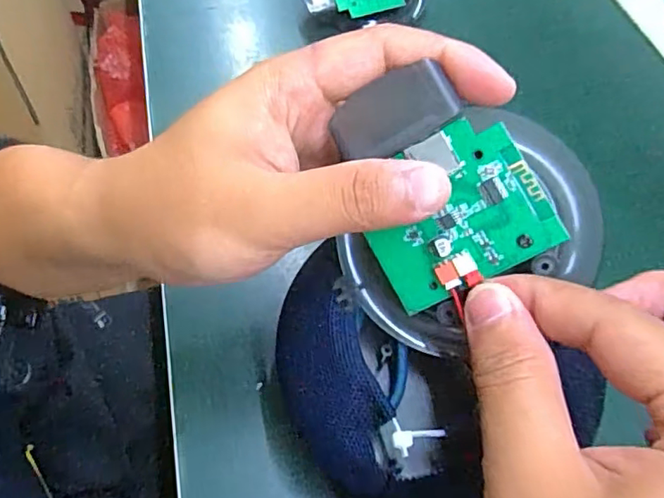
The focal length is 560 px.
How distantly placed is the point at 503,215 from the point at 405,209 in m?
0.034

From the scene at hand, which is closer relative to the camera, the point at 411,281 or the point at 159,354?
the point at 411,281

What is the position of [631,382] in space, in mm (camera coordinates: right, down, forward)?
(77, 34, 157)

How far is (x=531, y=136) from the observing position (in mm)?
208

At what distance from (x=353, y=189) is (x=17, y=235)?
0.142 m

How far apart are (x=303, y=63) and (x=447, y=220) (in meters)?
0.076

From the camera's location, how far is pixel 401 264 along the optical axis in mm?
209

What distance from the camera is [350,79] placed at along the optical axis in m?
0.200

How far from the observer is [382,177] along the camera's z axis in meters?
0.192

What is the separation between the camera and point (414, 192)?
19.4cm

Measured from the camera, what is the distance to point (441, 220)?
0.668ft

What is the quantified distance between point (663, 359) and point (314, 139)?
12.9 cm

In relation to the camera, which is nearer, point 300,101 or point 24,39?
point 300,101

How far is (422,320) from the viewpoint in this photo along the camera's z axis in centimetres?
21.9

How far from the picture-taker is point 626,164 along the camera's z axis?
1.568 feet

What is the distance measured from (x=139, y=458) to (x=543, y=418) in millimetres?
361

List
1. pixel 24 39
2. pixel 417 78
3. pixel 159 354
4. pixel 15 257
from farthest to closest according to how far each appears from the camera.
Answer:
1. pixel 24 39
2. pixel 159 354
3. pixel 15 257
4. pixel 417 78

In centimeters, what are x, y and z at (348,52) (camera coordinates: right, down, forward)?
(0.5, -7.0, 19.7)

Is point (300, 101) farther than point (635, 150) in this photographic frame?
No

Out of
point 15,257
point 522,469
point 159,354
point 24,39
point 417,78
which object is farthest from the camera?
point 24,39

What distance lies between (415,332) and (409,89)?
91mm

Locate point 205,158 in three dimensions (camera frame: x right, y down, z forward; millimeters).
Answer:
(-44, -32, 192)

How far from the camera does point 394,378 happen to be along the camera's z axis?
0.748 ft
